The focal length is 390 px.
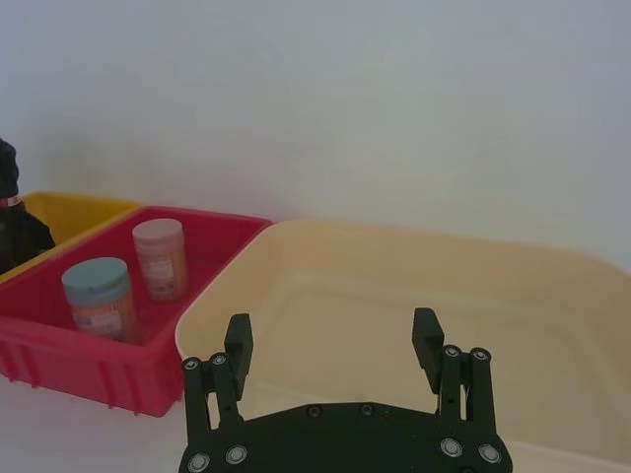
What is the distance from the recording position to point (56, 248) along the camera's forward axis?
38.6 centimetres

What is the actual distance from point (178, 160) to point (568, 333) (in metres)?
0.467

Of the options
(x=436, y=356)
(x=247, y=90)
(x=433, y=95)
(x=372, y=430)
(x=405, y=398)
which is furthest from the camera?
(x=247, y=90)

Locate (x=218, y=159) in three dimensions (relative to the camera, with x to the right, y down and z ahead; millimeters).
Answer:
(-119, -93, 466)

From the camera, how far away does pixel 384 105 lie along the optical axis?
38.1 centimetres

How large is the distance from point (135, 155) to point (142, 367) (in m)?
0.328

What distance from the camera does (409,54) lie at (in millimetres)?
354

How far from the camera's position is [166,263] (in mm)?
401

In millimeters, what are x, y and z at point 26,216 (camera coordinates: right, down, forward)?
(-360, -25, 474)

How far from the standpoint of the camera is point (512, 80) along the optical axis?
1.097 ft

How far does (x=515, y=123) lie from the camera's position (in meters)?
0.347

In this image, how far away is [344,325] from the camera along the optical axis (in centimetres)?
39.8

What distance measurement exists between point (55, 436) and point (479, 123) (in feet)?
1.416

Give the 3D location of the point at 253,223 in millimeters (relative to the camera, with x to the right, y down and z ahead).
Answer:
(-76, -16, 463)

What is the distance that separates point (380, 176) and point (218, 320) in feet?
0.718

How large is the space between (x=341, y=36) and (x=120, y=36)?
0.843 ft

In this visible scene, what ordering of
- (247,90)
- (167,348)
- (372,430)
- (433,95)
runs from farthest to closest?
(247,90) → (433,95) → (167,348) → (372,430)

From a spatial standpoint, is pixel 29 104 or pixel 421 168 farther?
pixel 29 104

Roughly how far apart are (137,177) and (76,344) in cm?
29.5

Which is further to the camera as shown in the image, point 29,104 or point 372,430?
point 29,104

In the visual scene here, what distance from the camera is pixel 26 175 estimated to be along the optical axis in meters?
0.564

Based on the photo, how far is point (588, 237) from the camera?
1.201 ft
